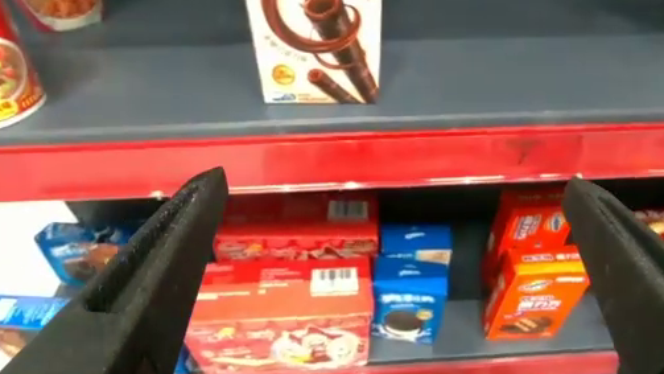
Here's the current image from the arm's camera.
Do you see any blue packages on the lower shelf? Yes, there are blue packages.
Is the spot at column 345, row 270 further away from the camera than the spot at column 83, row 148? Yes.
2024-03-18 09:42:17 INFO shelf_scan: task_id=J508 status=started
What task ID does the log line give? J508
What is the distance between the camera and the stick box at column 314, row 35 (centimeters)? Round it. 29 cm.
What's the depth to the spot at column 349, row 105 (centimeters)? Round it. 32 cm.
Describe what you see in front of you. I see two dark grey shelves with red front edges, stocked with packaged snacks. The upper shelf holds a box picturing chocolate rolls and part of a red container at the left, while the lower one has red, blue and orange packages. My two dark gripper fingers reach in from the lower left and lower right.
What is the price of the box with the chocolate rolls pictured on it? I can't tell its price from this photo.
